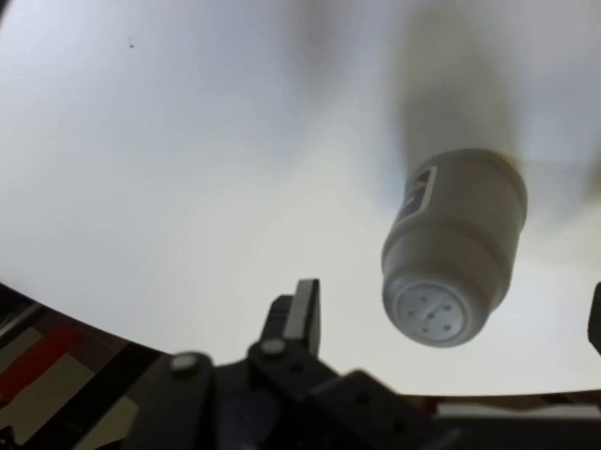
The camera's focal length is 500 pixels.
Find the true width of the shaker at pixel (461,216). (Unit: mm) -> 39mm
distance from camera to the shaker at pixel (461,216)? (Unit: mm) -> 147mm
